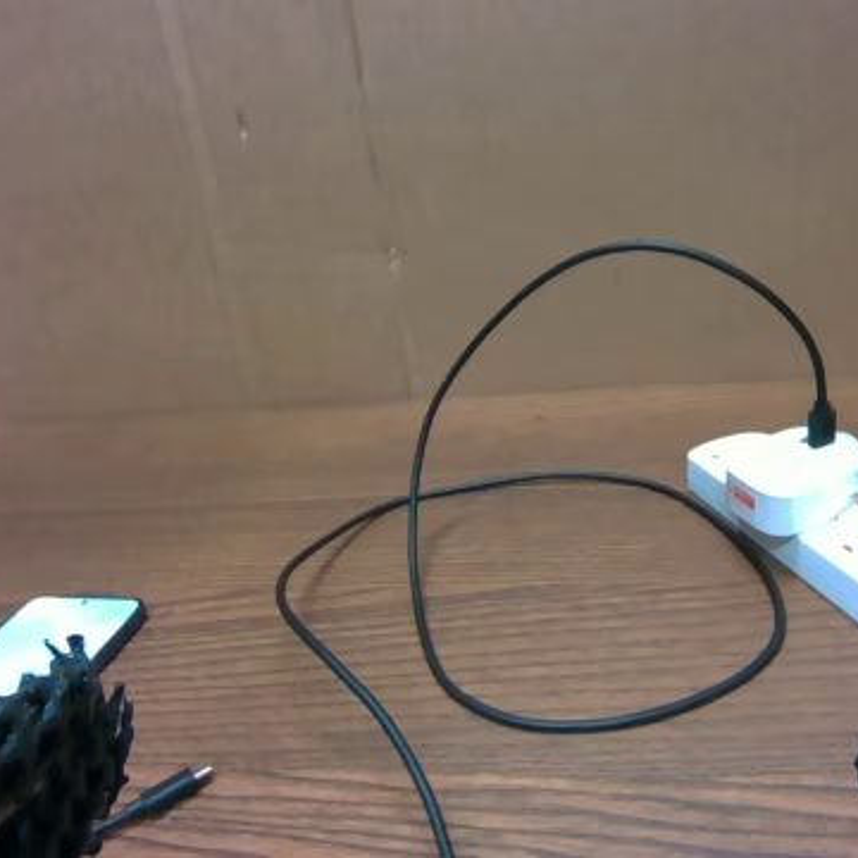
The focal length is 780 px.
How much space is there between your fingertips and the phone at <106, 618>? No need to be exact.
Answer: approximately 39 centimeters
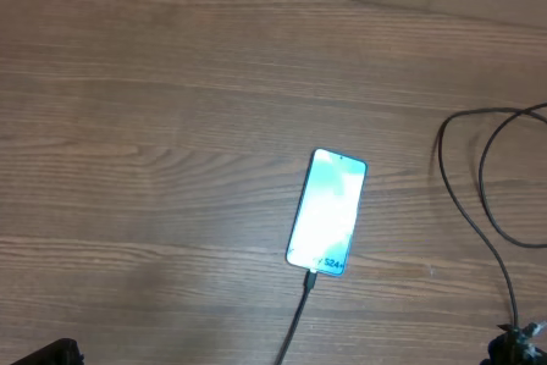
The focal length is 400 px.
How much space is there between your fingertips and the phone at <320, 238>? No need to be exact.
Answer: approximately 42 centimeters
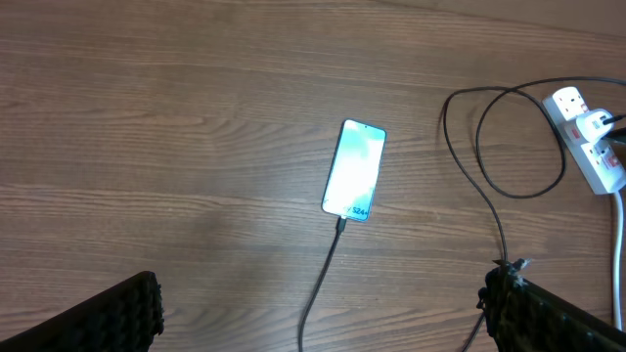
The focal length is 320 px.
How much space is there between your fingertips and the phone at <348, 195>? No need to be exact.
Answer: approximately 41 centimeters
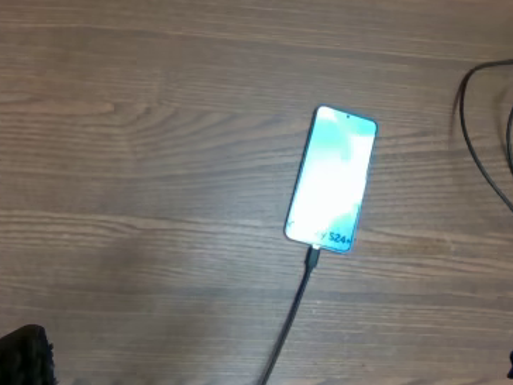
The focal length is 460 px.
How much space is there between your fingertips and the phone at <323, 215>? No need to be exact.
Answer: approximately 41 centimeters
